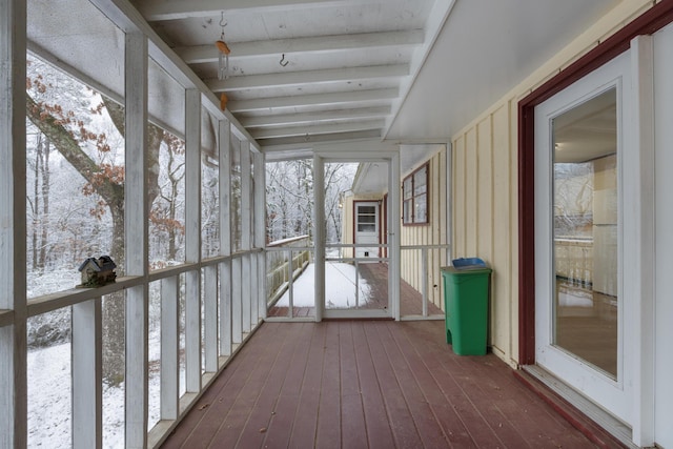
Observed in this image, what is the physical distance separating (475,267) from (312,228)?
1898mm

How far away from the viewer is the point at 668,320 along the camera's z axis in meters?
1.43

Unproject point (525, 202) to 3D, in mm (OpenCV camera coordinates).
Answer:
(1437, -168, 2412)

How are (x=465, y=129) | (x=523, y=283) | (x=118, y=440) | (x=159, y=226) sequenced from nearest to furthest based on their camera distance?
1. (x=118, y=440)
2. (x=159, y=226)
3. (x=523, y=283)
4. (x=465, y=129)

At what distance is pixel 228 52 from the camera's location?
173 cm

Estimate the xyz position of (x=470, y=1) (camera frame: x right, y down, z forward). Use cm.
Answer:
(63, -105, 150)

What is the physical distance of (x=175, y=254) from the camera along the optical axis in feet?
6.68

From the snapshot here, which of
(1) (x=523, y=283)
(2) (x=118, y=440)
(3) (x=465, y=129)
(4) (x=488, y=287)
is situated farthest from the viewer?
(3) (x=465, y=129)

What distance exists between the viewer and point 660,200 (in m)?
1.47

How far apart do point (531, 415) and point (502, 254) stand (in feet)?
4.07

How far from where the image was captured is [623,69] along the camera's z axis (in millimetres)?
1644

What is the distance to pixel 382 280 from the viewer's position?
13.1 ft

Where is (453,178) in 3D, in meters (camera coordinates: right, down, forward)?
(1.41, -0.55, 3.80)

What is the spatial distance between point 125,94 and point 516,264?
2828 millimetres

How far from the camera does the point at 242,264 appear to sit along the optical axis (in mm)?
3309

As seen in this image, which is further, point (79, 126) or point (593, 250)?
point (593, 250)

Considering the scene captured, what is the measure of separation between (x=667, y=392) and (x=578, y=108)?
1.60 meters

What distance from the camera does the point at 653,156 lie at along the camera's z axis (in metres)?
1.49

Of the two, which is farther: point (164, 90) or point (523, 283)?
point (523, 283)

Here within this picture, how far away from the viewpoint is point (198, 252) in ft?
7.08

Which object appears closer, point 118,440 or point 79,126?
point 79,126

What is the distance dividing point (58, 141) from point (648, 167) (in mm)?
2544

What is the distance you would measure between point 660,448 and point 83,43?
320cm
